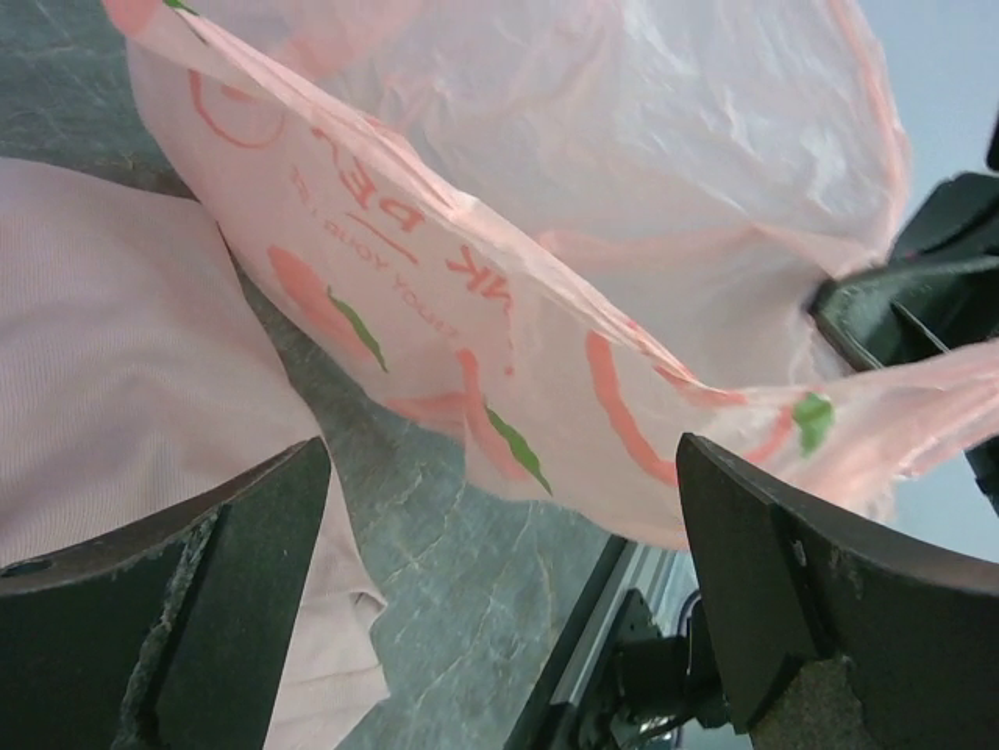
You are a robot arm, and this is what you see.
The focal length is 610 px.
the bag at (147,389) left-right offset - left 0.161 meters
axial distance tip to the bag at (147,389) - 0.090 meters
